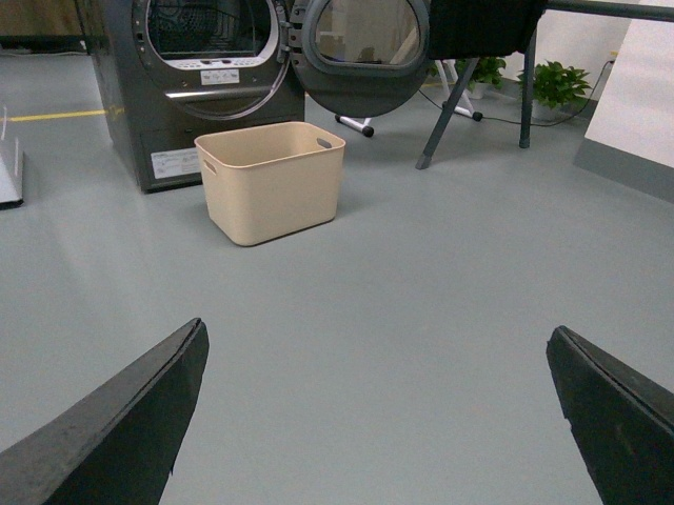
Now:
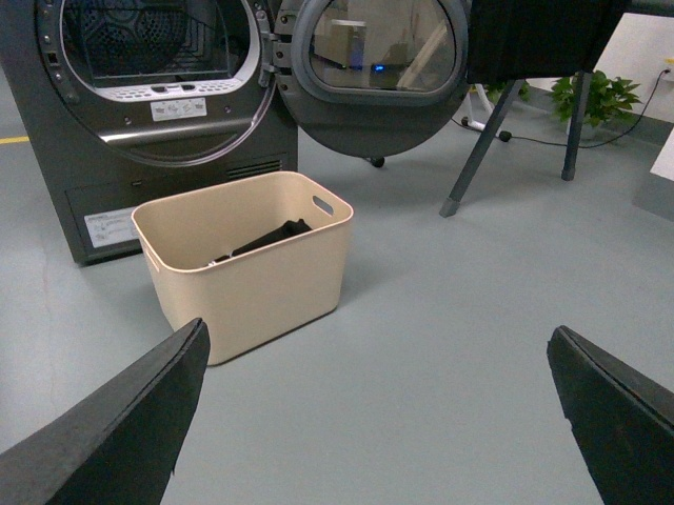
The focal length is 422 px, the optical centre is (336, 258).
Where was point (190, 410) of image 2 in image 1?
on the gripper
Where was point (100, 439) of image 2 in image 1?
on the gripper
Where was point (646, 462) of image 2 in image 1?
on the gripper
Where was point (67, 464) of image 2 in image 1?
on the gripper
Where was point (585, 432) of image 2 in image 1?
on the gripper
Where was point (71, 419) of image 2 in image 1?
on the gripper
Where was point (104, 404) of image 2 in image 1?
on the gripper
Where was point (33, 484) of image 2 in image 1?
on the gripper
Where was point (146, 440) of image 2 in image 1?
on the gripper
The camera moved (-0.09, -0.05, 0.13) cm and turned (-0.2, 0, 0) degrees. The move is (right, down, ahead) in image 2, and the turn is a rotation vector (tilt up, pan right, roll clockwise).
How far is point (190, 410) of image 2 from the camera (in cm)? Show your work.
Match in image 1: it moves with the camera, so can't triangulate
Depth ≈ 9.1 cm
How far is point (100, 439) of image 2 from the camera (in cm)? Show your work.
Match in image 1: it moves with the camera, so can't triangulate
Depth ≈ 6.2 cm
